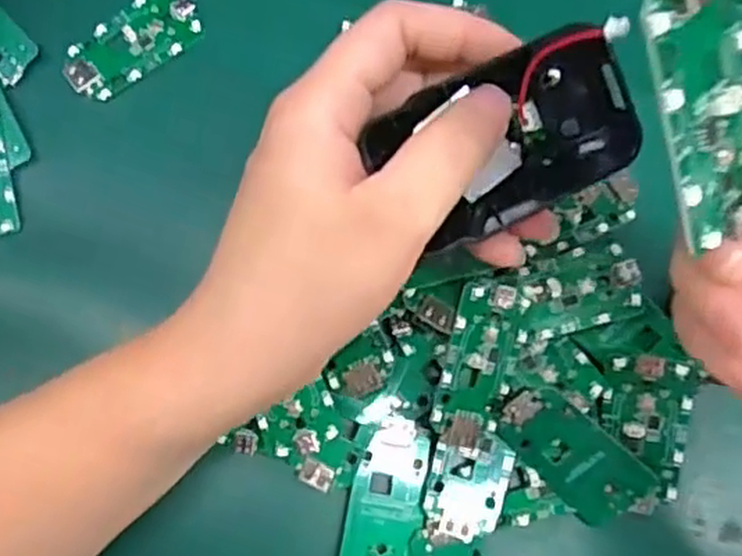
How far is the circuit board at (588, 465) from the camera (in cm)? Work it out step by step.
Endpoints: (507, 399), (634, 507)
Real size ≈ 6.6 cm
Size in the image = √((634 - 507)² + (507 - 399)²) = 167 px
Focal length ≈ 770 px
Depth = focal length · real size / size in the image = 770 · 6.6 / 167 = 30.4 cm
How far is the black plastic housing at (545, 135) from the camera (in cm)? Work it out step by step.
Endpoints: (365, 170), (612, 48)
Real size ≈ 7.9 cm
Size in the image = √((612 - 365)² + (170 - 48)²) = 275 px
Depth = focal length · real size / size in the image = 770 · 7.9 / 275 = 22.1 cm
